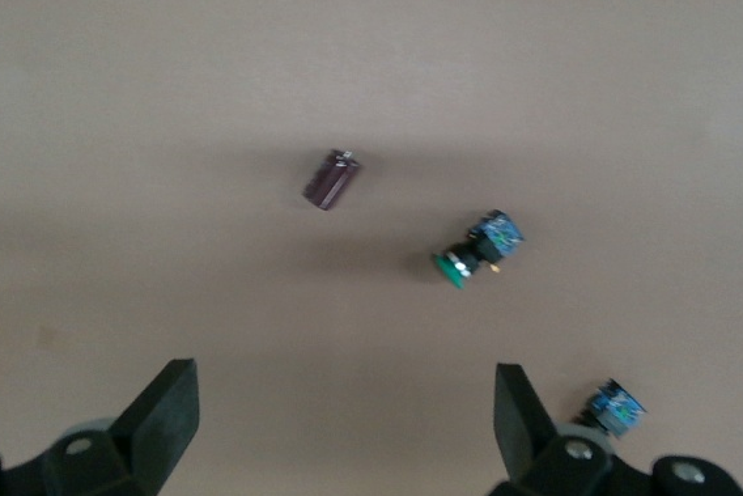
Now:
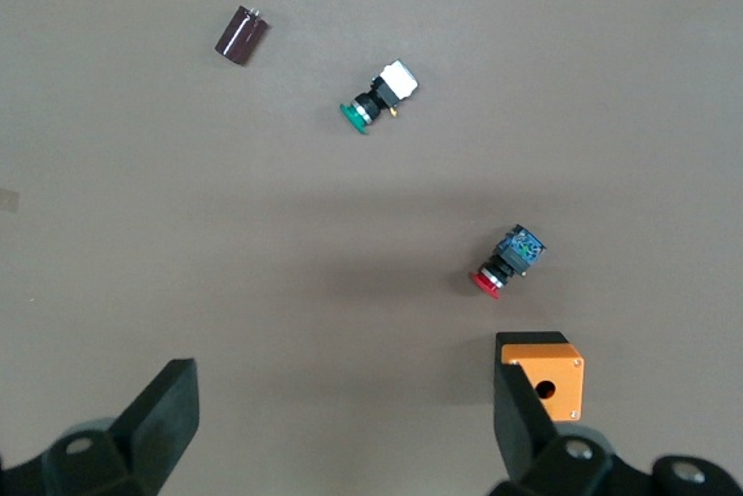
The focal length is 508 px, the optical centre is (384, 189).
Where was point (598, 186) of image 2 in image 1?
[698, 343]
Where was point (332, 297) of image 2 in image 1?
[409, 452]
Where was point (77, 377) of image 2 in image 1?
out of view
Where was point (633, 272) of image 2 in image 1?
[729, 432]
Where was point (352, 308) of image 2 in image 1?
[430, 463]
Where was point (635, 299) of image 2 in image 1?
[729, 459]
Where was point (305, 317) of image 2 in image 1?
[378, 471]
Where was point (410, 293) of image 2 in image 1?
[492, 449]
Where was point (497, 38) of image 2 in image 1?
[605, 189]
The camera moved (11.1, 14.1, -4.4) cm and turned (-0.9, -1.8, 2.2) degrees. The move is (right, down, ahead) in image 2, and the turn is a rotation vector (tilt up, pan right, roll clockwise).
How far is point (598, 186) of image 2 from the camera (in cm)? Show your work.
Same point in image 1: (698, 343)
Lens distortion: small
With the camera's turn undone = (698, 343) rotated by (0.9, 1.8, -2.2) degrees = (725, 325)
Parallax in y = 325 − 186 = 139 px
Pixels from centre = 325 − 189 = 136 px
Depth = (focal length × move down − pixels from centre × move ahead) ÷ parallax = (508 × 14.1 − 136 × (-4.4)) ÷ 139 = (7162.8 − (-598.4)) ÷ 139 = 7761.2 ÷ 139 = 55.8 cm
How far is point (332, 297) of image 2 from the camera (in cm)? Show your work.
Same point in image 1: (409, 452)
Lens distortion: small
With the camera's turn undone = (409, 452) rotated by (0.9, 1.8, -2.2) degrees = (435, 441)
Parallax in y = 441 − 297 = 144 px
Pixels from centre = 441 − 189 = 252 px
Depth = (focal length × move down − pixels from centre × move ahead) ÷ parallax = (508 × 14.1 − 252 × (-4.4)) ÷ 144 = (7162.8 − (-1108.8)) ÷ 144 = 8271.6 ÷ 144 = 57.4 cm
